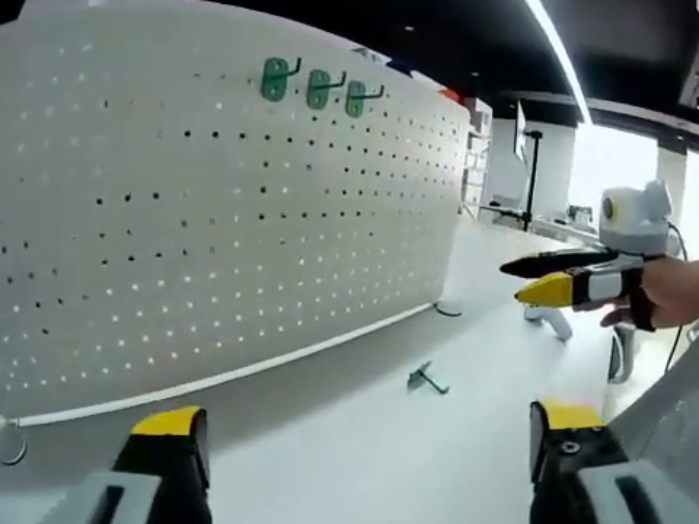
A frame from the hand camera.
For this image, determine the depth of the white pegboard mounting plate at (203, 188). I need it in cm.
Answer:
24.4cm.
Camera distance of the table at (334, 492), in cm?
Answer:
19.6cm.
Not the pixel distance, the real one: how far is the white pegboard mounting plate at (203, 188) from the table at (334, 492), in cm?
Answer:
27.7cm.
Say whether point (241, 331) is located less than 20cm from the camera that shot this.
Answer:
No.
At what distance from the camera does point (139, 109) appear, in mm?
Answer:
182mm.
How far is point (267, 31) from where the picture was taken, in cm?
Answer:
22.4cm.
